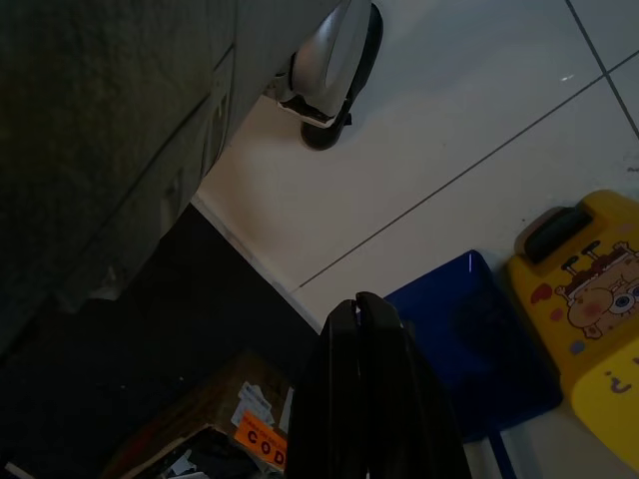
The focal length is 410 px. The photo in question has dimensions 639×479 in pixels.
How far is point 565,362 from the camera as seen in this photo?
0.462 m

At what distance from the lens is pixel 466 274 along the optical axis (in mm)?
679

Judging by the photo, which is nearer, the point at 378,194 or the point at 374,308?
the point at 374,308

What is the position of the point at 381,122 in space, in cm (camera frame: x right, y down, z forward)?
(9.2, -16.5, 60.0)

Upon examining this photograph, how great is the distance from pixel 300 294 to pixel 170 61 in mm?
651

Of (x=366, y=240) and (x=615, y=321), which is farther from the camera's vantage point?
(x=366, y=240)

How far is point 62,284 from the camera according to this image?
8.5cm

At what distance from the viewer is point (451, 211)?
646 mm

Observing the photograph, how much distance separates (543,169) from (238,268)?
51.6cm

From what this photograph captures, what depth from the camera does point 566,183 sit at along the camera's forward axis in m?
0.615

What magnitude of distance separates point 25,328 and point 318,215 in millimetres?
592

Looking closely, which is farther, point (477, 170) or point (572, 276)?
point (477, 170)

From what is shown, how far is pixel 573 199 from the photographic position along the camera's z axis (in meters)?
0.624

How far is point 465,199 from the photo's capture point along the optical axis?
637 mm

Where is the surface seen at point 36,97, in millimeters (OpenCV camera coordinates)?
(-48, -23, 68)

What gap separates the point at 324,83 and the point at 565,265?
0.476m

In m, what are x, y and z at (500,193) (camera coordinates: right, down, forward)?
(0.281, -0.063, 0.629)

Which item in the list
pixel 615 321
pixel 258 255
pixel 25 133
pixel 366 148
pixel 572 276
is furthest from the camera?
pixel 258 255

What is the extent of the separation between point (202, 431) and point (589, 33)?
0.794 m

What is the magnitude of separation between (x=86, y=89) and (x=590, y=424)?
54.5 cm

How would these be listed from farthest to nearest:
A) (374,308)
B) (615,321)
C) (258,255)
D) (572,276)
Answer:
(258,255)
(572,276)
(615,321)
(374,308)

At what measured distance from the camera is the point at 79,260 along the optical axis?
88 mm

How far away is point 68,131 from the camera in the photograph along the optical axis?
7.4cm
